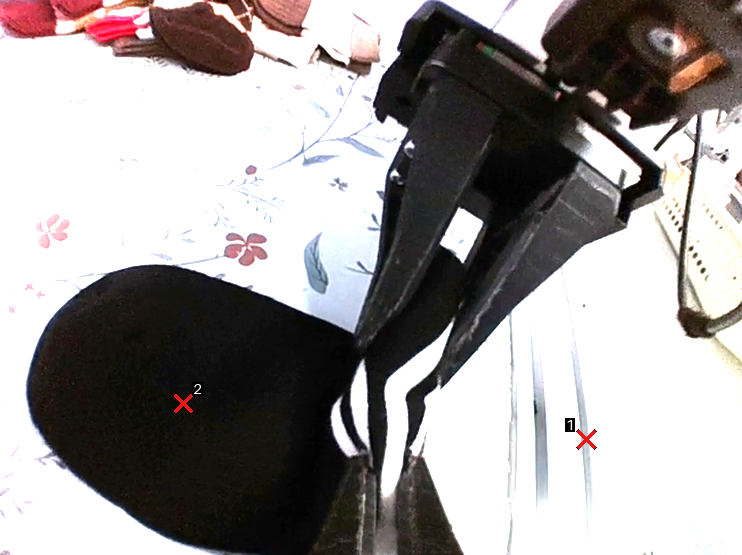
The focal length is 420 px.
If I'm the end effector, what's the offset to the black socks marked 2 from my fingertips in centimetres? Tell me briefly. 5.4 cm left, 1.1 cm up and 1.0 cm forward.
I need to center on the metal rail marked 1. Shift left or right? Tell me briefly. Right for the metal rail marked 1.
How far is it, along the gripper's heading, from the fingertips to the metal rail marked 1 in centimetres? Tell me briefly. Roughly 5.2 cm ahead of the tips.
